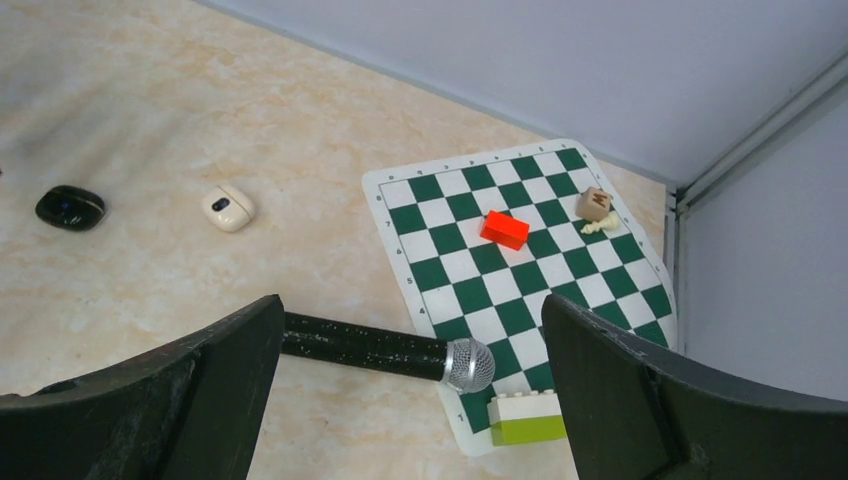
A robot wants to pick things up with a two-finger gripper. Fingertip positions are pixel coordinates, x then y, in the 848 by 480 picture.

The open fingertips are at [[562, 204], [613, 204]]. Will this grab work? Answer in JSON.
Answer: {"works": true}

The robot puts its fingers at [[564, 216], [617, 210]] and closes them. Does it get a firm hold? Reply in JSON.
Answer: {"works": true}

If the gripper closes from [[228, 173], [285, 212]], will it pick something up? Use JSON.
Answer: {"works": false, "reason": "misses"}

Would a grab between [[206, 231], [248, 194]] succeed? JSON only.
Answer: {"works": true}

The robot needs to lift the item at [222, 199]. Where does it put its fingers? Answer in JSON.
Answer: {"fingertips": [[196, 222], [261, 203]]}

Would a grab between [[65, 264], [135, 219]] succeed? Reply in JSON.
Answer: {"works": false, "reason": "misses"}

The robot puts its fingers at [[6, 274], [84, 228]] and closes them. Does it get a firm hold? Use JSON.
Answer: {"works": false, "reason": "finger_hits_object"}

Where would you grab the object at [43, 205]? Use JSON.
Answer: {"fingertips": [[39, 234], [110, 194]]}

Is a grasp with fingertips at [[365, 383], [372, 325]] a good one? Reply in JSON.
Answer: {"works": true}

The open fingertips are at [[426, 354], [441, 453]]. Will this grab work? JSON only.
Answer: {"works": false, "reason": "finger_hits_object"}

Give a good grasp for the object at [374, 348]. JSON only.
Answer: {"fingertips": [[384, 387], [393, 328]]}

